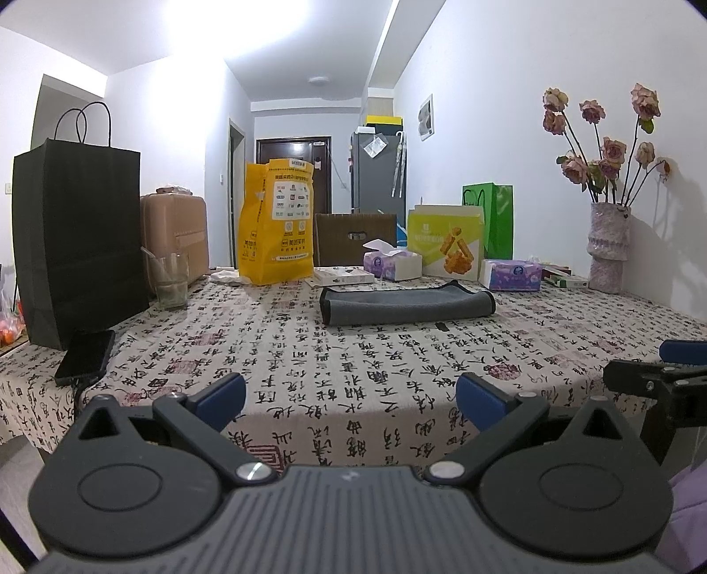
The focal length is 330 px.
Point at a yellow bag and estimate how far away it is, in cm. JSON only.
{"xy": [275, 227], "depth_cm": 75.0}
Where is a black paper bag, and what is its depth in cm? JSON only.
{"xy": [76, 238], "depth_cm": 37.0}
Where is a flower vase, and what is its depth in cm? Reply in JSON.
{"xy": [607, 247], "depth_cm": 65.0}
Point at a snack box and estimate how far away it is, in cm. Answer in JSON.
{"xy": [444, 247], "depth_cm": 84.0}
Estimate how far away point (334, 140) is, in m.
4.674
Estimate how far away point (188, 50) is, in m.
2.325
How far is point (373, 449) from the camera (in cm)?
28.1
